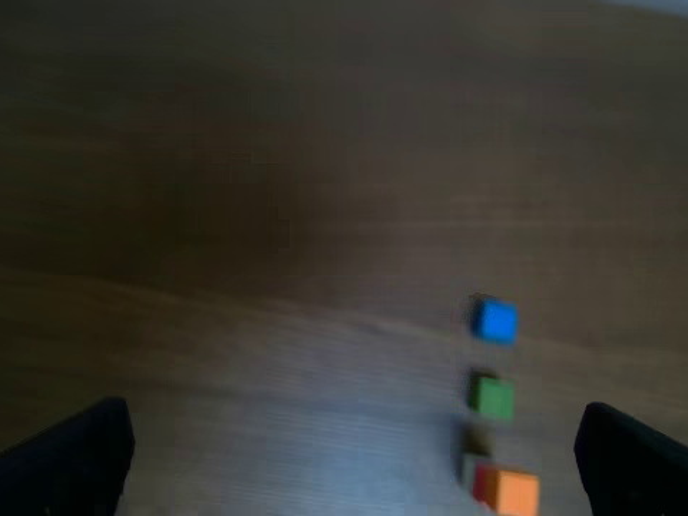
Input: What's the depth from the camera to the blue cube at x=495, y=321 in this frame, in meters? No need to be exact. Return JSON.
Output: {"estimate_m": 0.38}
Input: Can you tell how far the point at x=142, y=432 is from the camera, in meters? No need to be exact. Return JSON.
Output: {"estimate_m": 0.36}
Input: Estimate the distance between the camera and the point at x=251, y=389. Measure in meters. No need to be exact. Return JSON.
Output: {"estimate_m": 0.38}
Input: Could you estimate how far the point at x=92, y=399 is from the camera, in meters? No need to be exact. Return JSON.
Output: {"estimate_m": 0.36}
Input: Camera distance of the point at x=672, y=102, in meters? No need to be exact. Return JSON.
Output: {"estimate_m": 0.47}
